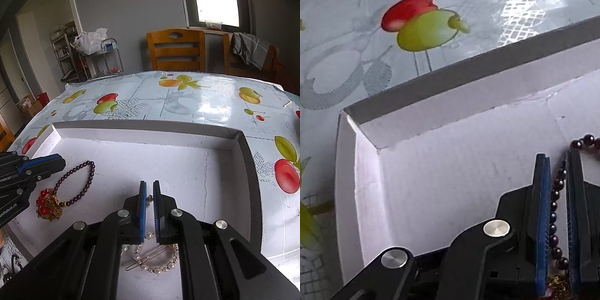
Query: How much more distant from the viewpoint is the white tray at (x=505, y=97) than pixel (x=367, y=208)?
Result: ~2.6 cm.
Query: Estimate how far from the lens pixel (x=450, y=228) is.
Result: ~15.6 cm.
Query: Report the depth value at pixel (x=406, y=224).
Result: ~16.4 cm.
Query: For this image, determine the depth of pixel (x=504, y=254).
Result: ~8.2 cm.
